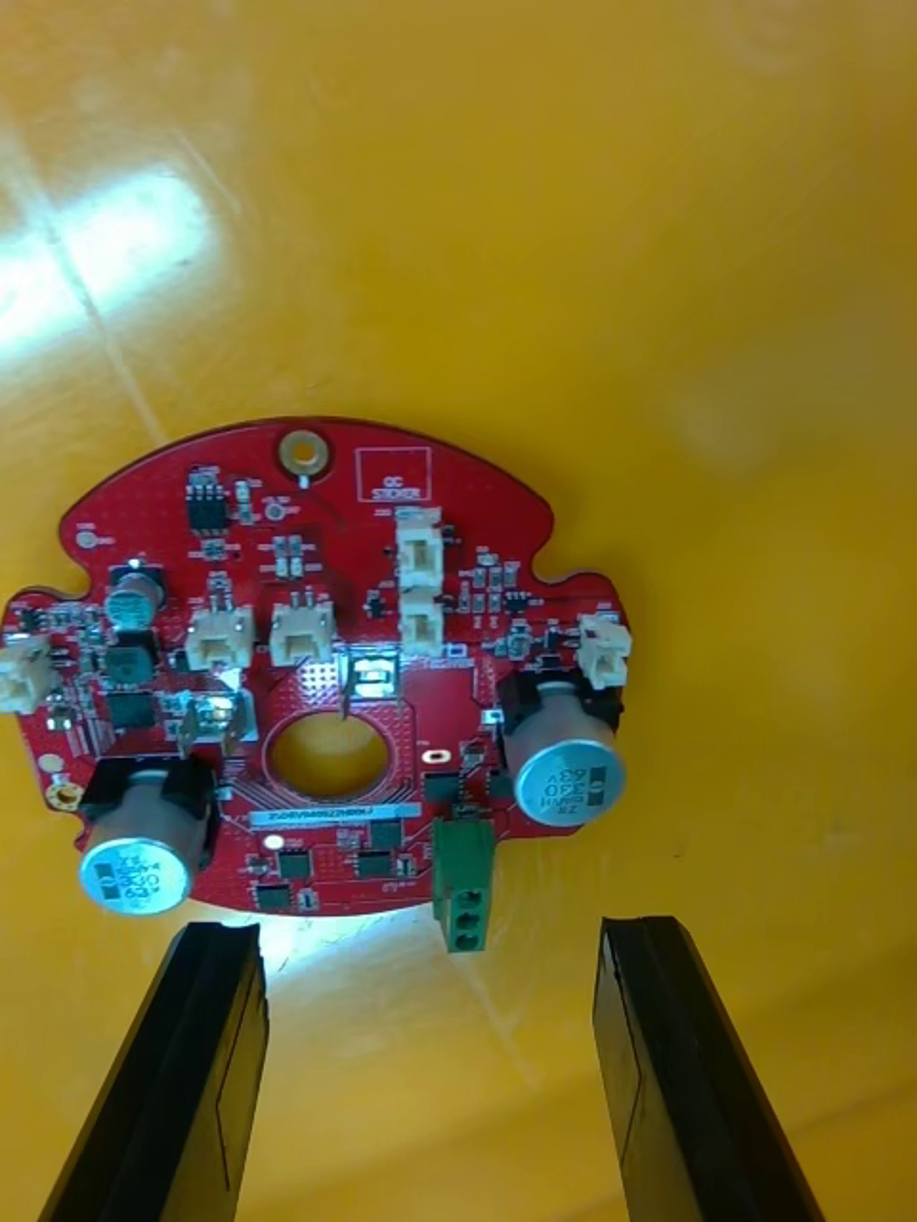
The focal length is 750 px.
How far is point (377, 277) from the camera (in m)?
0.10
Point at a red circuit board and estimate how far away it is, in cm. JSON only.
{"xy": [342, 531], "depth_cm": 10.1}
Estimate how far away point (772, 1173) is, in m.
0.07
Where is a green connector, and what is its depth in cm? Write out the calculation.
Position in the image: (463, 860)
Edge pixels: (464, 820), (464, 951)
Apparent size = 951 − 820 = 131 px
True size ≈ 2.1 cm
Depth = focal length × true size ÷ apparent size = 750 × 2.1 ÷ 131 = 12.0 cm
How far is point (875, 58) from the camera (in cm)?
10.0
